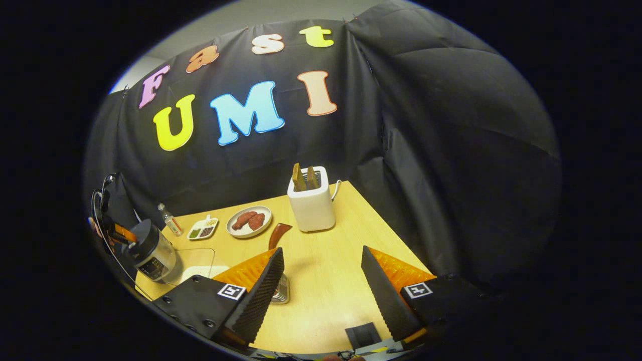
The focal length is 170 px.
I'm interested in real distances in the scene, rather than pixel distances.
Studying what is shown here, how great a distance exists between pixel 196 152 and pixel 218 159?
15.0cm

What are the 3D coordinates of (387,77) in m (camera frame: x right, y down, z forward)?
(0.360, -0.665, 0.644)

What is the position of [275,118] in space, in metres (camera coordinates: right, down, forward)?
(-0.234, -0.374, 0.717)

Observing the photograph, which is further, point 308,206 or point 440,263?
point 440,263

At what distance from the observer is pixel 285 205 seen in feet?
2.312

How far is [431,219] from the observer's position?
64.5 centimetres

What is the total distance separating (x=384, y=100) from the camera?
0.764 m

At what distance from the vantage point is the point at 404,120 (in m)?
0.689

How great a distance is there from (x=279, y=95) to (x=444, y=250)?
4.035 feet

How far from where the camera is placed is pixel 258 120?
694mm

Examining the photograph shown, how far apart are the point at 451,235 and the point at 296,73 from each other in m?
1.214

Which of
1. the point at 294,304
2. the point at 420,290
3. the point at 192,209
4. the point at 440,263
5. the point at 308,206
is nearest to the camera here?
the point at 420,290

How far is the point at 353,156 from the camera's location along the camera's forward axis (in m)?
0.914

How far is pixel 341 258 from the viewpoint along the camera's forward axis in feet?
1.207

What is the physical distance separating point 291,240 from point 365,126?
768mm

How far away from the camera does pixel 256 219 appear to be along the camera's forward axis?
1.956ft

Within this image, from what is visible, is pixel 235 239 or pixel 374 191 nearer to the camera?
pixel 235 239

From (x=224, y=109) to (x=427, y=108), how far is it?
0.953 metres

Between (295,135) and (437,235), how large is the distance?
0.931m

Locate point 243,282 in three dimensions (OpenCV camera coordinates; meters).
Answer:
(-0.051, 0.072, 0.076)

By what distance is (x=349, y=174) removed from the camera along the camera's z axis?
3.143 ft

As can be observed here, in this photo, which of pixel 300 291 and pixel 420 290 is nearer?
pixel 420 290

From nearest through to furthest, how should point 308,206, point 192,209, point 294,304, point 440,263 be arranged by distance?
point 294,304, point 308,206, point 440,263, point 192,209
